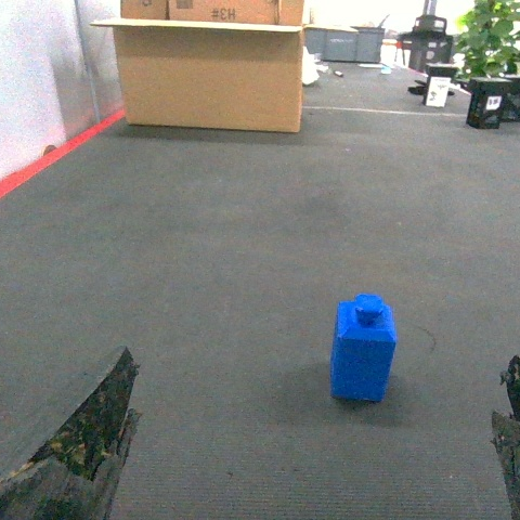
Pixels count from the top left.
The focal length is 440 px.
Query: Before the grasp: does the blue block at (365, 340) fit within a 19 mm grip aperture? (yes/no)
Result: no
